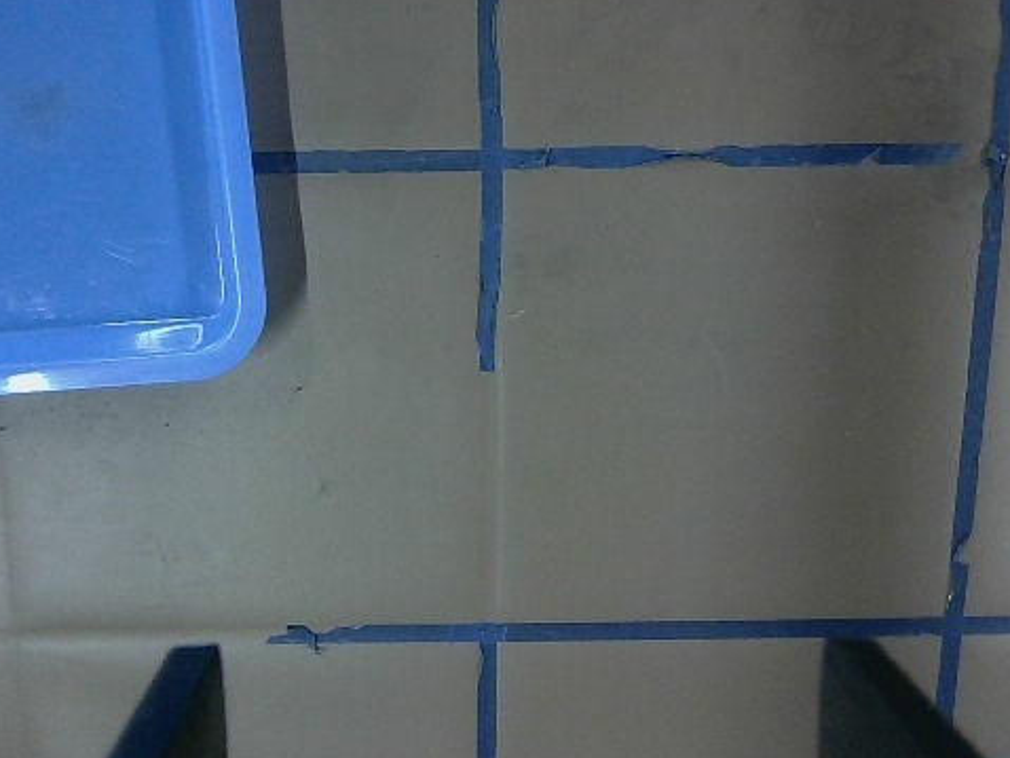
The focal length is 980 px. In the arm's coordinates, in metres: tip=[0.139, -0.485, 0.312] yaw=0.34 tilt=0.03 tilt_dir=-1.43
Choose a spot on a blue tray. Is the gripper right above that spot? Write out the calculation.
Blue tray: pixel (9, 207)
Going straight down, the gripper lands at: (474, 350)
Offset right in the picture ≈ -0.219 m
Offset up in the picture ≈ 0.073 m
Picture right, in the arm's axes = (cos(yaw), sin(yaw)) = (cos(0.34), sin(0.34)) = (0.943, 0.333)
Picture up, in the arm's axes = (-sin(yaw), cos(yaw)) = (-0.333, 0.943)
Move = offset right * picture right + offset up * picture up = -0.219 * (0.943, 0.333) + 0.073 * (-0.333, 0.943) = (-0.231, -0.004) m
New position = tip + move = (0.139, -0.485) + (-0.231, -0.004) = (-0.092, -0.489) m
Distance to move = sqrt((-0.231)^2 + (-0.004)^2) = 0.231 m
Lined up (within 0.02 m)? 0.231 >= 0.02, so no
